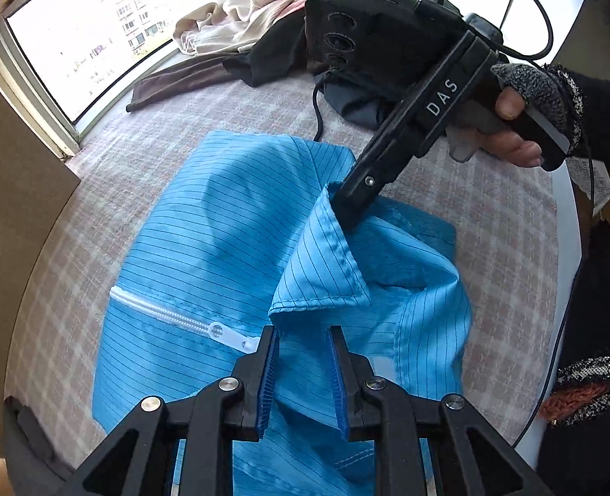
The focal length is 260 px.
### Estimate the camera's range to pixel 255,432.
6.3 cm

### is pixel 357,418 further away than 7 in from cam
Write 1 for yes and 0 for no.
0

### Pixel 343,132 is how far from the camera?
28.6 cm

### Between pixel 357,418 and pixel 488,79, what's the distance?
17.8 cm

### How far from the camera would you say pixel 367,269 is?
17.4 cm

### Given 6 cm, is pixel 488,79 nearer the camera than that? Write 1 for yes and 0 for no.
0

